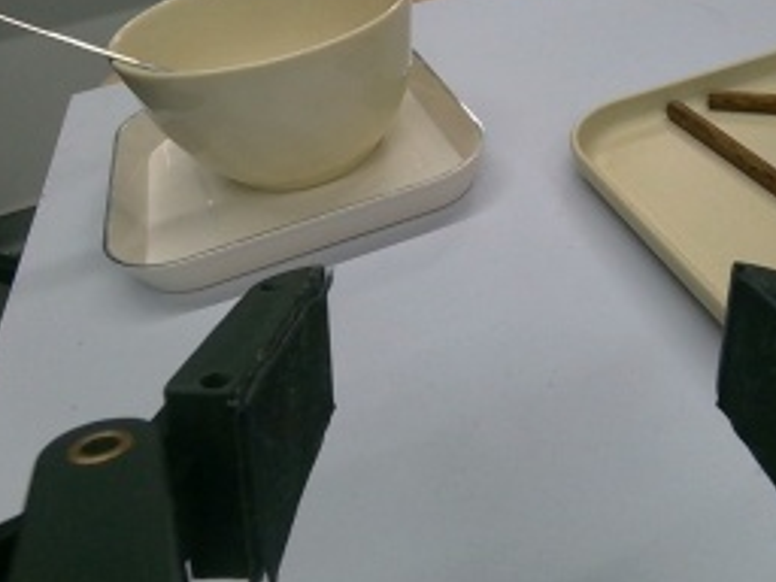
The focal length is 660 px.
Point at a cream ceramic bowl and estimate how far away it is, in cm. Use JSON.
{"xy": [250, 119], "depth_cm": 23.3}
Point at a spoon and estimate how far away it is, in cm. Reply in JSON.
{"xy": [116, 56], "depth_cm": 24.7}
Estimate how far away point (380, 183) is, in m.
0.274
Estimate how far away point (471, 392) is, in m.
0.189
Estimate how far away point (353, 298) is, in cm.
22.8
